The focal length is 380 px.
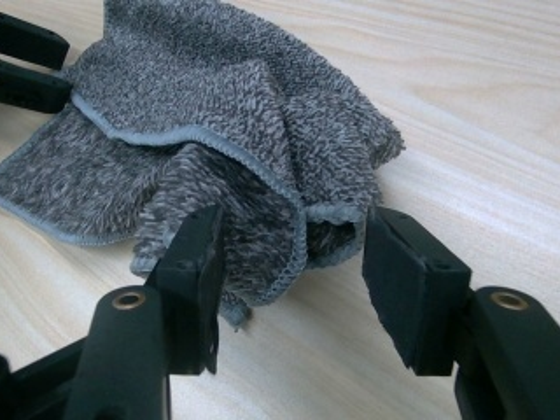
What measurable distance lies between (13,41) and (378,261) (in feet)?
0.851

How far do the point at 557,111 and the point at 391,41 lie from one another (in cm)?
8.8

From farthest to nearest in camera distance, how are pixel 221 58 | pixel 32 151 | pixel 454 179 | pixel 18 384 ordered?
pixel 32 151, pixel 221 58, pixel 454 179, pixel 18 384

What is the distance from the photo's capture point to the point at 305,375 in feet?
0.486

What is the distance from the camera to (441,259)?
0.247 ft

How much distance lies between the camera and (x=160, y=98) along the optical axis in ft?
0.643

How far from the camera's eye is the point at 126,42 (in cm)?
22.6

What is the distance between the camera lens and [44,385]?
2.40 inches

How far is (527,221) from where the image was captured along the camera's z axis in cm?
15.9

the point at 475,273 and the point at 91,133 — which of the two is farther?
the point at 91,133

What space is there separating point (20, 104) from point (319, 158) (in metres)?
0.193

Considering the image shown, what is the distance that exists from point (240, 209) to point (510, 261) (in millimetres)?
110

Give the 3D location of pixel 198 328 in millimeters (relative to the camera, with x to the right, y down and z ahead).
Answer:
(-16, 23, 74)

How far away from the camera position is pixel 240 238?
11.9 cm

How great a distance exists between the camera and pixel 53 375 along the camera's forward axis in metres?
0.062

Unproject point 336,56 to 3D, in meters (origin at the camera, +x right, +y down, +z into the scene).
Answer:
(0.032, -0.086, 0.215)

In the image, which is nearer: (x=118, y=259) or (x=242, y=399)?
(x=242, y=399)
